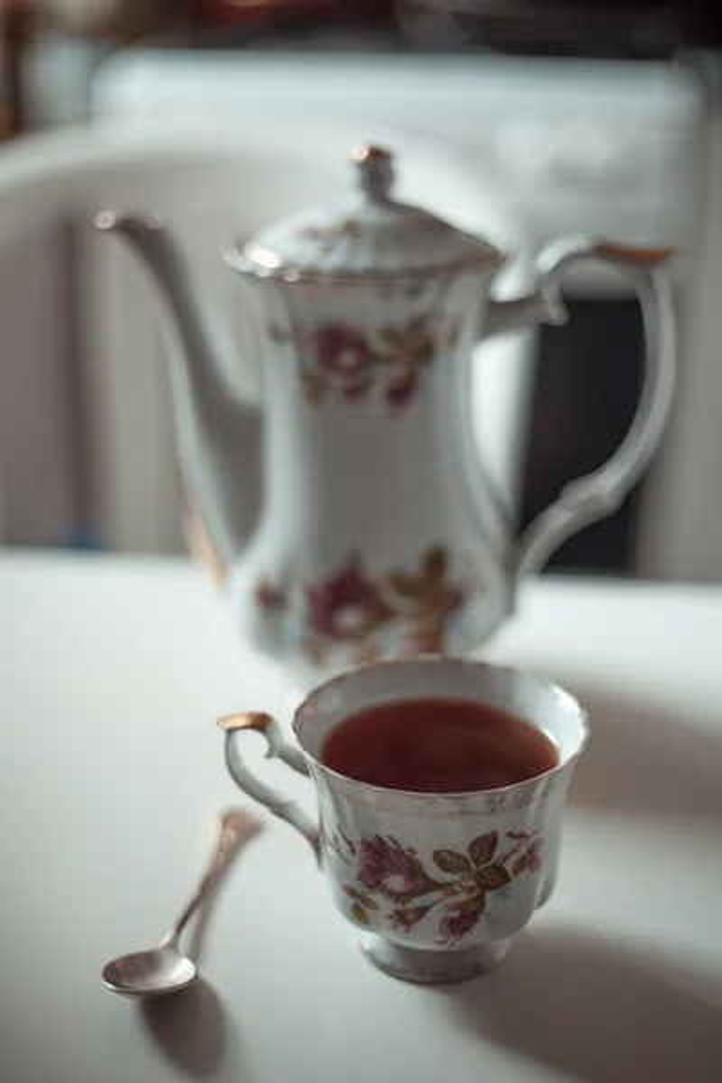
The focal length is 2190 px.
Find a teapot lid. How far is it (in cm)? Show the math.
Position in the image: (365, 237)
Edge pixels: (231, 251), (495, 248)
Apparent size = √((495 − 231)² + (251 − 248)²) = 264 px
Real size ≈ 10.4 cm
Distance from the camera = focal length × real size / apparent size = 2190 × 10.4 / 264 = 86.3 cm
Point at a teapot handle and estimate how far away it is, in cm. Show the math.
Position in the image: (650, 399)
Edge pixels: (535, 569), (614, 244)
Apparent size = √((614 − 535)² + (569 − 244)²) = 334 px
Real size ≈ 13.9 cm
Distance from the camera = focal length × real size / apparent size = 2190 × 13.9 / 334 = 91.1 cm
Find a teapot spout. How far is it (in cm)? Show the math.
Position in the image: (201, 396)
Edge pixels: (150, 219), (240, 551)
Apparent size = √((240 − 150)² + (551 − 219)²) = 344 px
Real size ≈ 14.2 cm
Distance from the camera = focal length × real size / apparent size = 2190 × 14.2 / 344 = 90.4 cm
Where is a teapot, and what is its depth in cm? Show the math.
Position in the image: (374, 423)
Edge pixels: (342, 666), (390, 157)
Apparent size = √((390 − 342)² + (666 − 157)²) = 511 px
Real size ≈ 20.8 cm
Distance from the camera = focal length × real size / apparent size = 2190 × 20.8 / 511 = 89.1 cm
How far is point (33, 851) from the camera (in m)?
0.824
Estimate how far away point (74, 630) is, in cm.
100.3
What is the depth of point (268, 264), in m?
0.866
